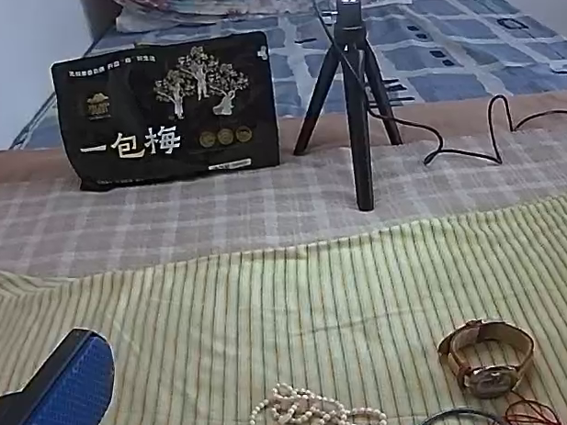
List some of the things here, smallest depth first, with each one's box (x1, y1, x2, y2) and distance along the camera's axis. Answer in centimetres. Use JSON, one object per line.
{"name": "brown wristwatch", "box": [437, 319, 535, 399], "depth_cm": 34.1}
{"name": "black snack bag", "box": [51, 32, 279, 190], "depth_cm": 56.6}

